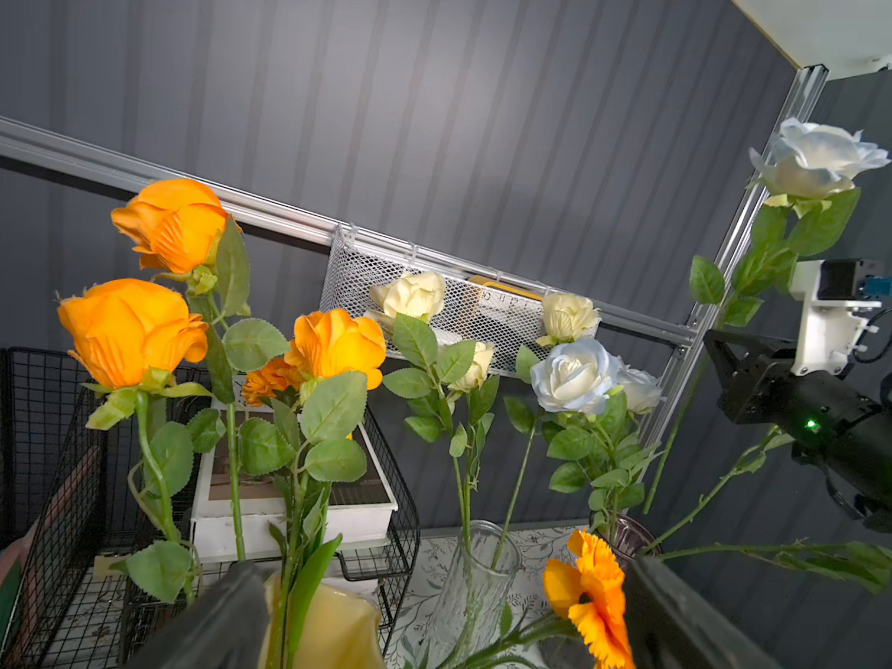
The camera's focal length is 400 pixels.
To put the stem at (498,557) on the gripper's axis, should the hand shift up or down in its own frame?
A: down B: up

A

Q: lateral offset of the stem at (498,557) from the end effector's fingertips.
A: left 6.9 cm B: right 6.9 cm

B

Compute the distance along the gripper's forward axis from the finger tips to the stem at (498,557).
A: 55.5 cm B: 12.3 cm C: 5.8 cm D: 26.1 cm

D

